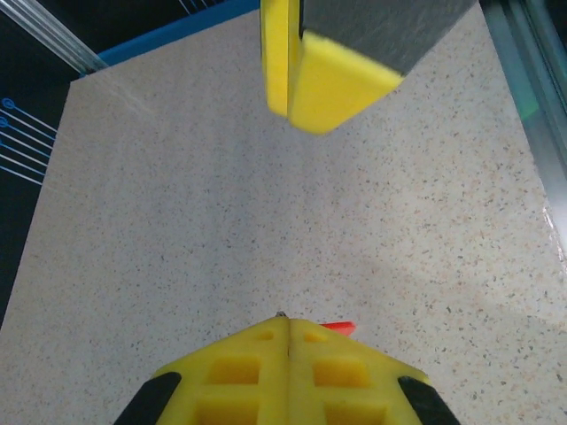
Of the surface at <506, 325> and the surface at <84, 220>, the one with the larger depth is the surface at <84, 220>.
Of the surface at <125, 272> and the surface at <321, 193>, the lower depth value goes to the surface at <321, 193>.
From the viewpoint of this photo, the surface at <134, 304> is 0.429 m away.
The distance from the camera to the surface at <388, 97> is 0.398 m.
From the lens, the surface at <98, 395> is about 0.400 m away.
